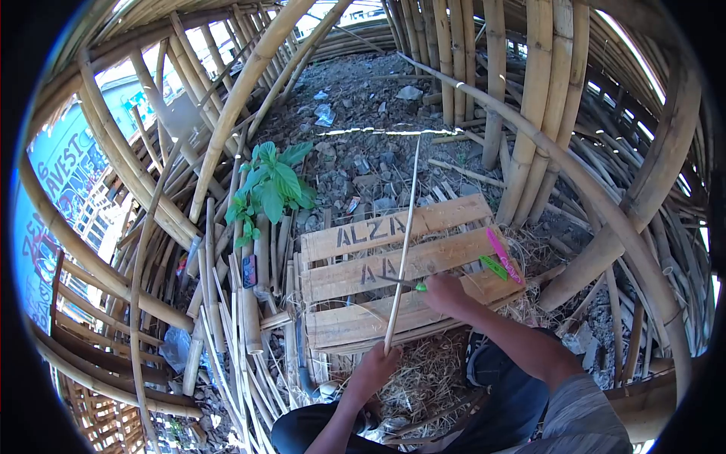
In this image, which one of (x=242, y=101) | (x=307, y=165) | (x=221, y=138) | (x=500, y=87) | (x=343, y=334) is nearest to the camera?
(x=343, y=334)

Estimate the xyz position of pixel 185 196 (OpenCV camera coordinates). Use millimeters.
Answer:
(-1358, -196, 1283)

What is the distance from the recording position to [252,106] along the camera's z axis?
2179 millimetres

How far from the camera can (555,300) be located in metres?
0.62

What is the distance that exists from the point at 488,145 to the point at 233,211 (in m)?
1.51

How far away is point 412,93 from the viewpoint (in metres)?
1.90

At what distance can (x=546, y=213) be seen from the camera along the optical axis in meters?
1.09

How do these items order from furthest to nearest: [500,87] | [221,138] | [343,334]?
1. [500,87]
2. [221,138]
3. [343,334]

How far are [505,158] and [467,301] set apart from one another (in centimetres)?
111.8

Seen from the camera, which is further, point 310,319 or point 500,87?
point 500,87

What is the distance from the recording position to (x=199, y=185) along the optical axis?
33.65 inches

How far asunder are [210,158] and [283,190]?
382 mm

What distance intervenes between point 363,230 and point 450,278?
30.6 centimetres

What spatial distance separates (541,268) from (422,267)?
717mm

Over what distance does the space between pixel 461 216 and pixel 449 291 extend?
0.31m

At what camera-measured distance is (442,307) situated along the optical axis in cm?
42.3

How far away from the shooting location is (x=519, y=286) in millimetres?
521

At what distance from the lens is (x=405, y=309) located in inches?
21.15

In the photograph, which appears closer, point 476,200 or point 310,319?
point 310,319

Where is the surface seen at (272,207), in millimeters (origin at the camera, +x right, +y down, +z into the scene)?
(-487, -74, 1066)

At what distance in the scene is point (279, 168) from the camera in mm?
1040

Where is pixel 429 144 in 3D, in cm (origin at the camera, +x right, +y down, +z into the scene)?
(40.1, -54.4, 151.5)

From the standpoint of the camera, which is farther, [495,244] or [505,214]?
[505,214]
